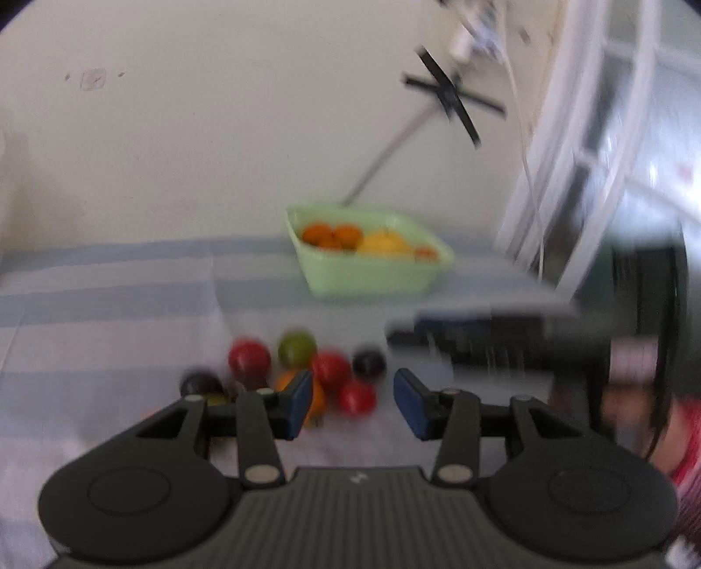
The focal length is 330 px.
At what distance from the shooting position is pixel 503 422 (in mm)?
86

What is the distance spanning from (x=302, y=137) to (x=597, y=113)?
1.871ft

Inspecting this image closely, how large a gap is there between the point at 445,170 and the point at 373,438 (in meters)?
0.464

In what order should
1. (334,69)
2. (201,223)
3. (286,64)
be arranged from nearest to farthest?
(286,64) < (334,69) < (201,223)

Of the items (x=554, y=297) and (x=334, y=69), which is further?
(x=554, y=297)

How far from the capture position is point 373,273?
312mm

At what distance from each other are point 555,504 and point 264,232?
0.456 m

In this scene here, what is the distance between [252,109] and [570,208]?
60.5 centimetres

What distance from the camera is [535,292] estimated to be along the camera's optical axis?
0.445m

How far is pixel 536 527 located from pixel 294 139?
44.1cm

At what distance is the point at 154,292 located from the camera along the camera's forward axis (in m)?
0.269

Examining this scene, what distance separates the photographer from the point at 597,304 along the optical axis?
49.7cm

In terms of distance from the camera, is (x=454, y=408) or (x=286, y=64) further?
(x=286, y=64)

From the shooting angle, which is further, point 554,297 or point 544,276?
point 544,276

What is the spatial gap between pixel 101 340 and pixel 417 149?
1.584 feet

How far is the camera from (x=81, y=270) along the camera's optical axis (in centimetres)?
26.6

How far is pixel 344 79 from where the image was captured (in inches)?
14.06

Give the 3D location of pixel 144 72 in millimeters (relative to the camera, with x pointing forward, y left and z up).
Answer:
(243, 249, 263)

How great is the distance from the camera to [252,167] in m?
0.383

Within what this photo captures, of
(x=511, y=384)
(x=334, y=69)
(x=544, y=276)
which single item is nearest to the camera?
(x=511, y=384)

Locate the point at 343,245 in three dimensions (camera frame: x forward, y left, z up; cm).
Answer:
(40.5, 2.1, 7.0)

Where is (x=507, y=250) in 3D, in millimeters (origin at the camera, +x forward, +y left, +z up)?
(652, -320, 110)

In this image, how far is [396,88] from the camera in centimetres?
39.1
